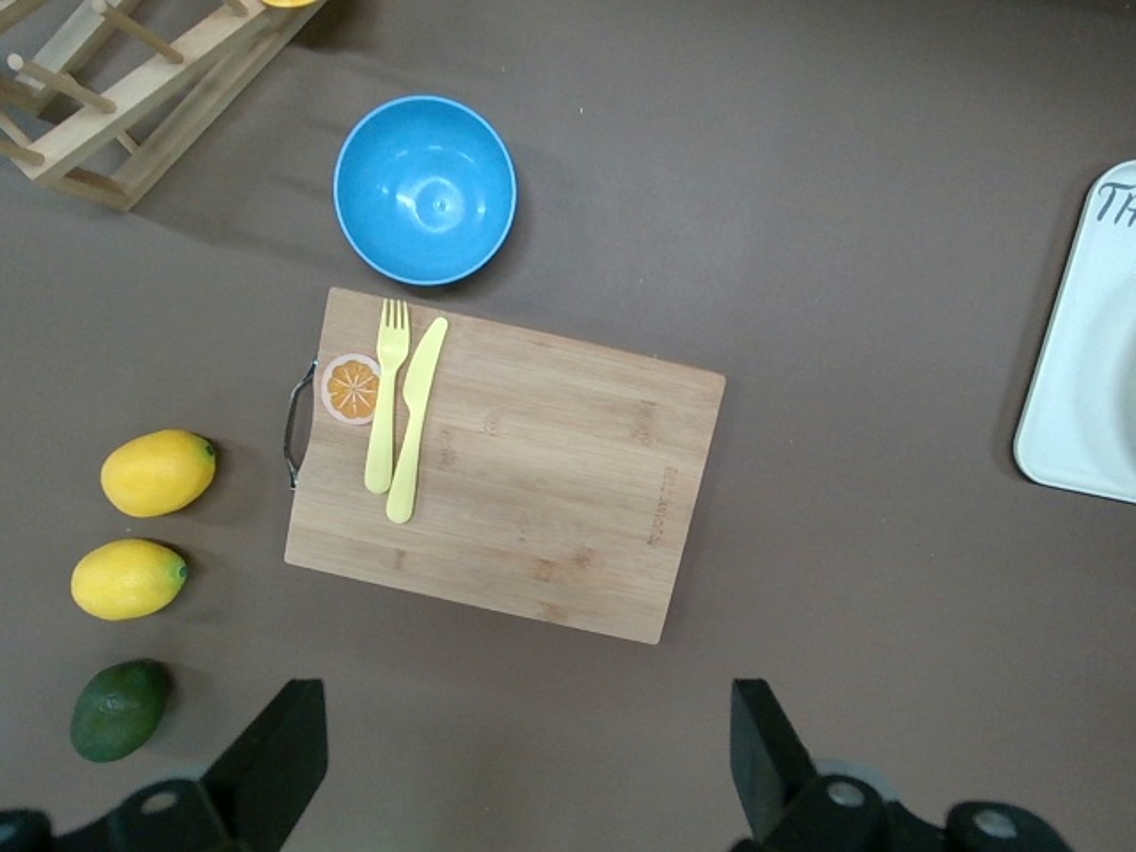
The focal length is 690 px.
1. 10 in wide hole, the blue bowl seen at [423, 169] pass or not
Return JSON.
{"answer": true}
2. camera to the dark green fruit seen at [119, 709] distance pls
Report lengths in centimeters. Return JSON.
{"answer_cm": 55.9}
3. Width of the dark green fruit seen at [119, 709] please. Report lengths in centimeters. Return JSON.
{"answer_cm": 6.5}
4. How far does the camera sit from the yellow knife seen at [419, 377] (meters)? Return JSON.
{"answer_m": 0.554}
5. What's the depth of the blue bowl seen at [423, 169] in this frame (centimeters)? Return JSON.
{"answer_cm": 53.2}
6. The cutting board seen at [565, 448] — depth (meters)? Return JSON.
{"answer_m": 0.565}
